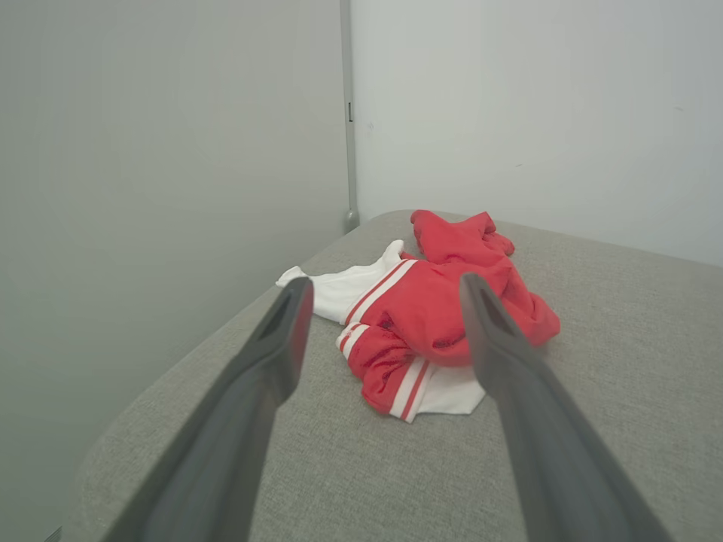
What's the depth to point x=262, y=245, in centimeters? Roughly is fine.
Roughly 66 centimetres
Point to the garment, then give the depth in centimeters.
x=436, y=316, 24 centimetres
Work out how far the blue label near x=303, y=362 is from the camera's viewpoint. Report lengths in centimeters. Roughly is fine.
No blue label in view
